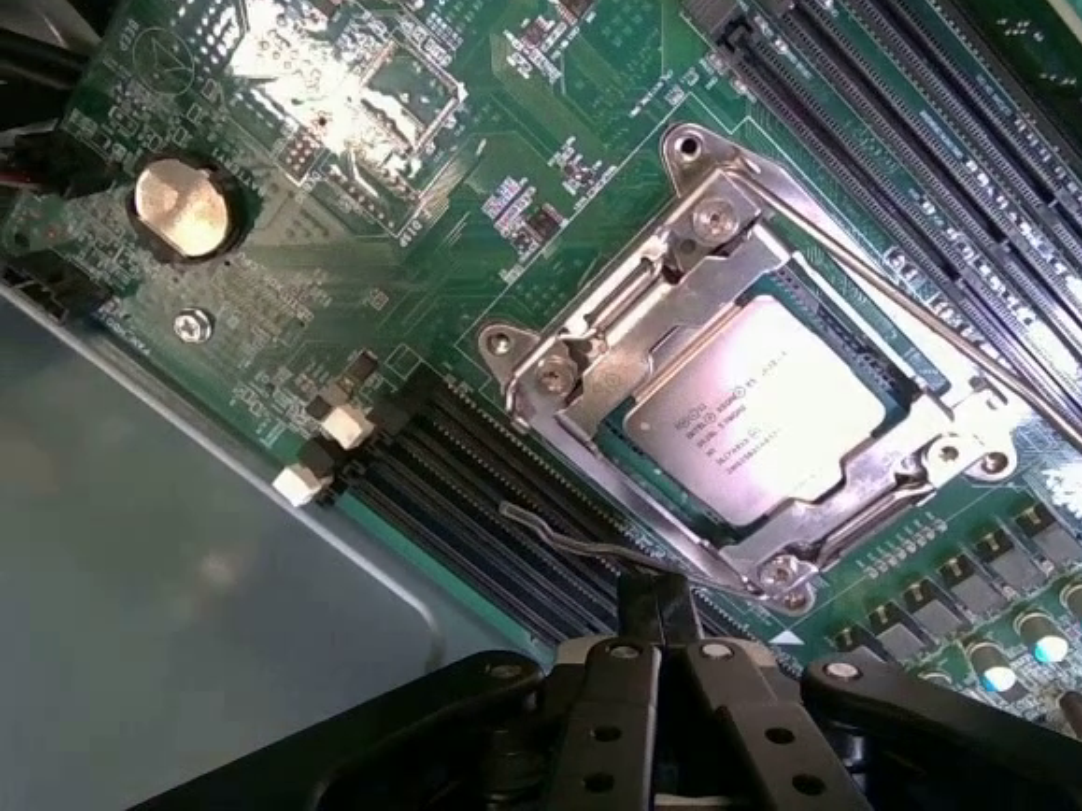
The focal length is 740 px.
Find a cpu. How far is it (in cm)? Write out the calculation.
Position in the image: (776, 413)
Opposite edges: (689, 489), (828, 345)
Span in the image = sqrt((828 - 689)^2 + (489 - 345)^2) = 200 px
Physical span: about 4.3 cm
Depth = focal length * physical span / span in the image = 740 * 4.3 / 200 = 15.9 cm
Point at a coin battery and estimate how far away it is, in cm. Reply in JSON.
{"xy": [184, 210], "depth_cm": 14.9}
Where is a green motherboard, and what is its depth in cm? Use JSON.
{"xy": [466, 141], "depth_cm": 14.4}
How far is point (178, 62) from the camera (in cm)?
14.3
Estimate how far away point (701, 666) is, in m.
0.103
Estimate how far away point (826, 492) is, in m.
0.161
